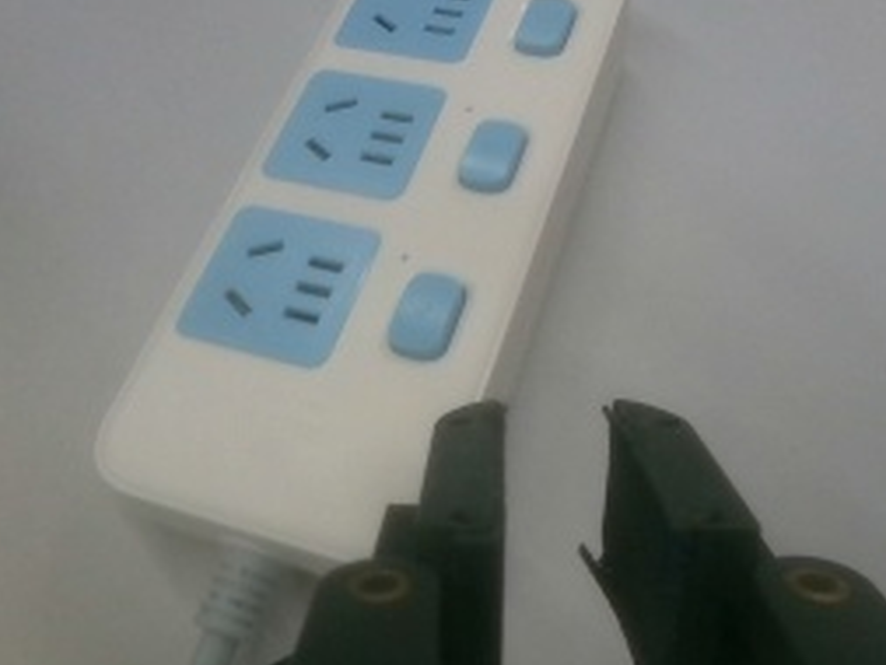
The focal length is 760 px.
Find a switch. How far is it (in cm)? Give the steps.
Position in the image: (428, 316)
Edges: (401, 306), (456, 328)
Size in the image = √((456 - 401)² + (328 - 306)²) = 59 px
Actual size ≈ 1.2 cm
Distance = focal length × actual size / size in the image = 760 × 1.2 / 59 = 15.5 cm
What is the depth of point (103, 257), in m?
0.202
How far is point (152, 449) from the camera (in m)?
0.144
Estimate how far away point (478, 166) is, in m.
0.165
